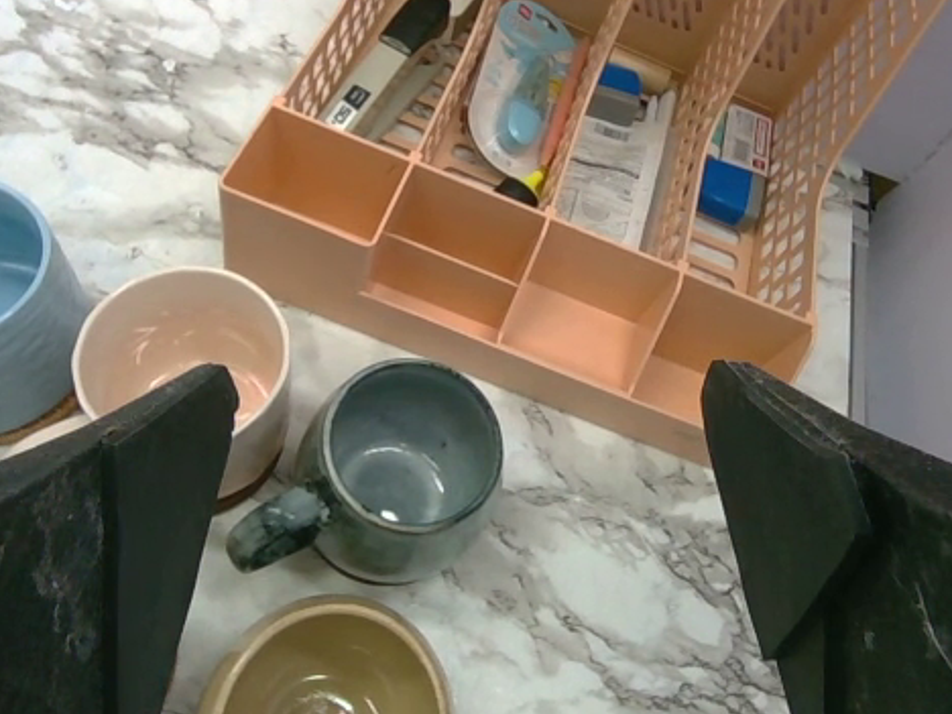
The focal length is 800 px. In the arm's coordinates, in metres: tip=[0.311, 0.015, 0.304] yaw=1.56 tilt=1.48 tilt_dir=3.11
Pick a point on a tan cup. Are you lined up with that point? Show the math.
Tan cup: pixel (177, 320)
Where the gripper would land if lowered vertically: (352, 602)
Offset right in the picture ≈ -0.091 m
Offset up in the picture ≈ 0.130 m
Picture right, in the arm's axes = (cos(yaw), sin(yaw)) = (cos(1.56), sin(1.56)) = (0.011, 1.000)
Picture up, in the arm's axes = (-sin(yaw), cos(yaw)) = (-1.000, 0.011)
Move = offset right × picture right + offset up × picture up = -0.091 × (0.011, 1.000) + 0.130 × (-1.000, 0.011) = (-0.131, -0.090) m
Goal = tip + move = (0.311, 0.015) + (-0.131, -0.090) = (0.180, -0.075) m
Distance to move = √((-0.131)² + (-0.090)²) = 0.159 m
Lined up (within 0.02 m)? 0.159 ≥ 0.02, so no
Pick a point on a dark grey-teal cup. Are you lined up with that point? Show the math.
Dark grey-teal cup: pixel (403, 452)
Where the gripper would land if lowered vertically: (352, 602)
Offset right in the picture ≈ 0.027 m
Offset up in the picture ≈ 0.093 m
Picture right, in the arm's axes = (cos(yaw), sin(yaw)) = (cos(1.56), sin(1.56)) = (0.011, 1.000)
Picture up, in the arm's axes = (-sin(yaw), cos(yaw)) = (-1.000, 0.011)
Move = offset right × picture right + offset up × picture up = 0.027 × (0.011, 1.000) + 0.093 × (-1.000, 0.011) = (-0.093, 0.028) m
Goal = tip + move = (0.311, 0.015) + (-0.093, 0.028) = (0.218, 0.043) m
Distance to move = √((-0.093)² + 0.028²) = 0.097 m
Lined up (within 0.02 m)? 0.097 ≥ 0.02, so no
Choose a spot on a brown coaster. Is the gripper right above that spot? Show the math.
Brown coaster: pixel (55, 415)
Where the gripper would land if lowered vertically: (352, 602)
Offset right in the picture ≈ -0.147 m
Offset up in the picture ≈ 0.098 m
Picture right, in the arm's axes = (cos(yaw), sin(yaw)) = (cos(1.56), sin(1.56)) = (0.011, 1.000)
Picture up, in the arm's axes = (-sin(yaw), cos(yaw)) = (-1.000, 0.011)
Move = offset right × picture right + offset up × picture up = -0.147 × (0.011, 1.000) + 0.098 × (-1.000, 0.011) = (-0.100, -0.146) m
Goal = tip + move = (0.311, 0.015) + (-0.100, -0.146) = (0.211, -0.131) m
Distance to move = √((-0.100)² + (-0.146)²) = 0.177 m
Lined up (within 0.02 m)? 0.177 ≥ 0.02, so no
